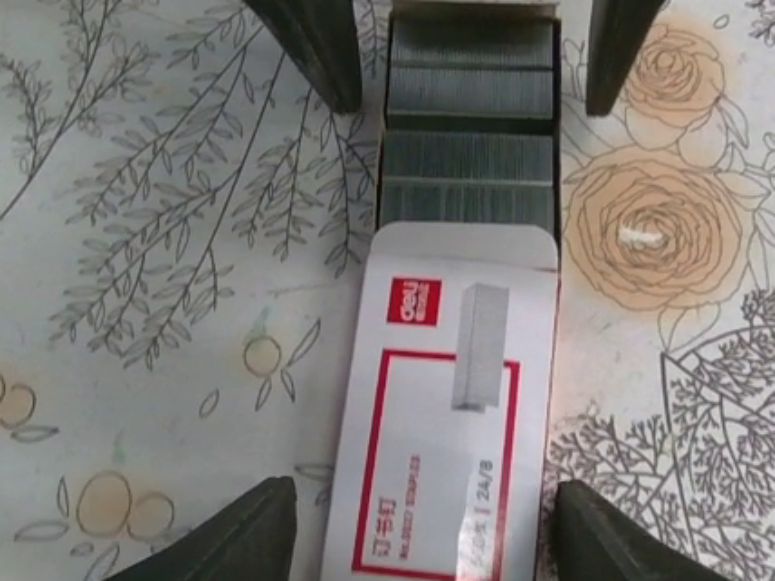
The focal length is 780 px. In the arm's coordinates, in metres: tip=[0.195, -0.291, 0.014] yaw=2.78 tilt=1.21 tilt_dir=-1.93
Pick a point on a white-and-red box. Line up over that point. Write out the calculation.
White-and-red box: pixel (437, 476)
Going straight down, the gripper lands at: (426, 493)
Gap right in the picture ≈ 0.002 m
Gap up in the picture ≈ 0.002 m
Picture right, in the arm's axes = (cos(yaw), sin(yaw)) = (cos(2.78), sin(2.78)) = (-0.935, 0.354)
Picture up, in the arm's axes = (-sin(yaw), cos(yaw)) = (-0.354, -0.935)
Move = gap right × picture right + gap up × picture up = 0.002 × (-0.935, 0.354) + 0.002 × (-0.354, -0.935) = (-0.003, -0.001) m
New position = tip + move = (0.195, -0.291) + (-0.003, -0.001) = (0.192, -0.292) m
Distance to move = √((-0.003)² + (-0.001)²) = 0.003 m
Lined up to begin with (within 0.02 m)? 0.003 < 0.02, so yes
